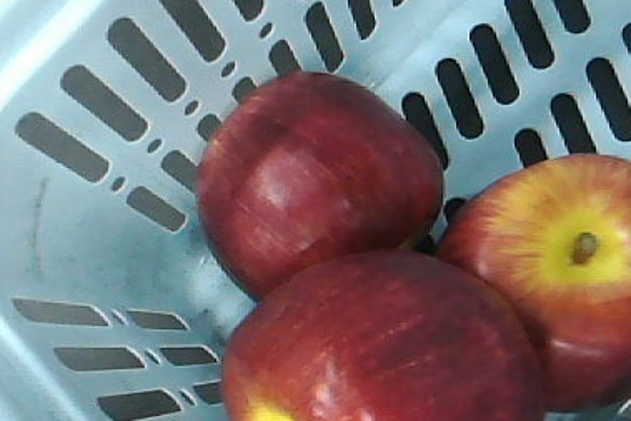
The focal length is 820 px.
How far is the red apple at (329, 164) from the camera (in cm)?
27.3
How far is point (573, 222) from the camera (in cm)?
24.5
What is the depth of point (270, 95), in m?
0.262
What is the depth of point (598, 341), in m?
0.237
